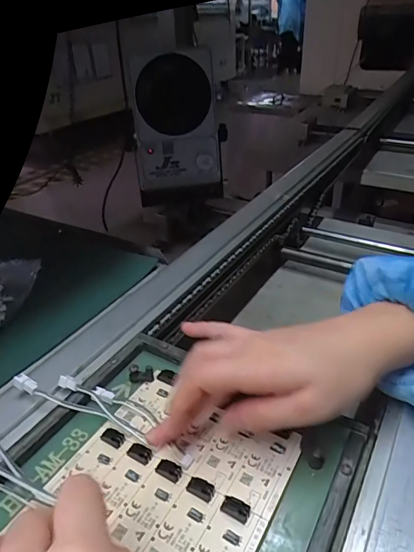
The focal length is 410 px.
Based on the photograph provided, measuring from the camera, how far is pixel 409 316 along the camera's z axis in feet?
0.894

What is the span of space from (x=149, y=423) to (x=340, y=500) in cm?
13.5

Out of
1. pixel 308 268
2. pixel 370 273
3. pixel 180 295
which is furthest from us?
pixel 308 268

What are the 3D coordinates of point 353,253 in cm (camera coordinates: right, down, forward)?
(23.7, -3.6, 66.4)

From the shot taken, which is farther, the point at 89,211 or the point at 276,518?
the point at 89,211

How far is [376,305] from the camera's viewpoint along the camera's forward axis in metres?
0.289

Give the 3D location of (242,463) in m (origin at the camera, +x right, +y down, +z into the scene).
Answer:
(0.023, 0.124, 0.271)

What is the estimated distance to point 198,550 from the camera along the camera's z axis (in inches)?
8.98

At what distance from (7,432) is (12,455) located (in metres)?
0.024

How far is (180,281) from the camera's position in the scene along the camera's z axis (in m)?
0.426

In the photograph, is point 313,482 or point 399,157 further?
point 399,157

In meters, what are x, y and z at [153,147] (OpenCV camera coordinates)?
(-0.087, -0.208, 0.666)

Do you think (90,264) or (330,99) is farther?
(330,99)

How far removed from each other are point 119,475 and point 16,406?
102 mm

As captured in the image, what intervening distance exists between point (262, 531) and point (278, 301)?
0.364m

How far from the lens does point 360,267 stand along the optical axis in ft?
1.062

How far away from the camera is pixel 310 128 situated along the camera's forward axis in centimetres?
104.3

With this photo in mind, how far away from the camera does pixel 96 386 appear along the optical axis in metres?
0.317

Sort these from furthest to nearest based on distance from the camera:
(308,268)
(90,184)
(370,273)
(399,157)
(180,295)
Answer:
(90,184) → (399,157) → (308,268) → (180,295) → (370,273)

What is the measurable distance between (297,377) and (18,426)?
20.0cm

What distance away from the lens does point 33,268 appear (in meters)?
0.427

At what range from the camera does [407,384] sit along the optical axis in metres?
0.279

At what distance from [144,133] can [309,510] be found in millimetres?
572
